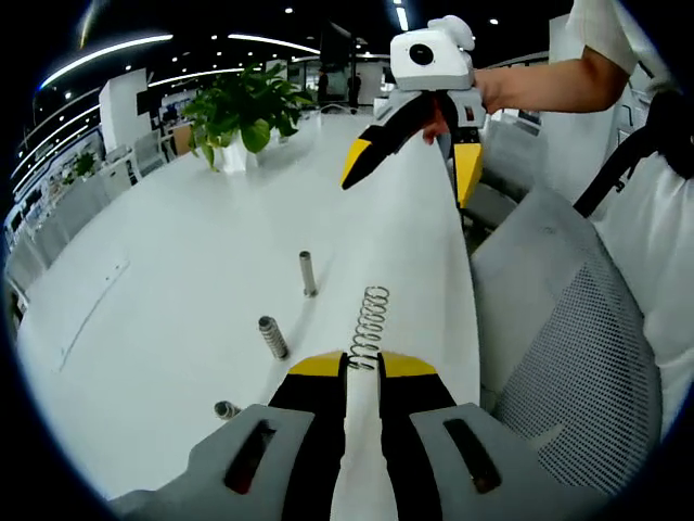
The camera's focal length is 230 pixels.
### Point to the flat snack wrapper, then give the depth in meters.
I don't see any flat snack wrapper in this image.

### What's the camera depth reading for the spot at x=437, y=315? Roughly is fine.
0.25 m.

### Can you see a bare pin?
Yep.

